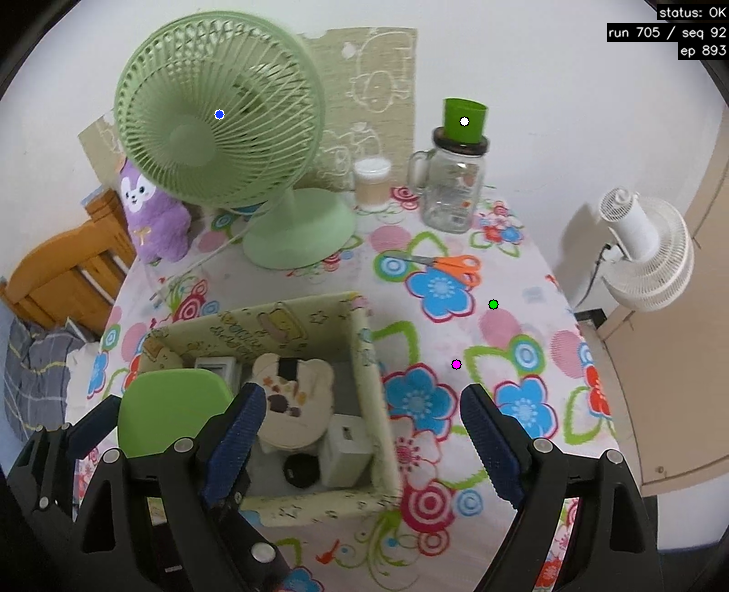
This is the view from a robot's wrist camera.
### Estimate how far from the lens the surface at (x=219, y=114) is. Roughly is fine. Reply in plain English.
Estimated at 148 mm.

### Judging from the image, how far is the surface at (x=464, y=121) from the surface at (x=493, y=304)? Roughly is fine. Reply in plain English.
They're about 218 mm apart.

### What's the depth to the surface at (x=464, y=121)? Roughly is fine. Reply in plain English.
Estimated at 247 mm.

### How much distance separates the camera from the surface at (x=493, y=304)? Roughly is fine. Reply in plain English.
Around 309 mm.

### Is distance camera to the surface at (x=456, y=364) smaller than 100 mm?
no

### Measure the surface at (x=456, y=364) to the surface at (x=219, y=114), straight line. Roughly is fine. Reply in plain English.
309 mm or so.

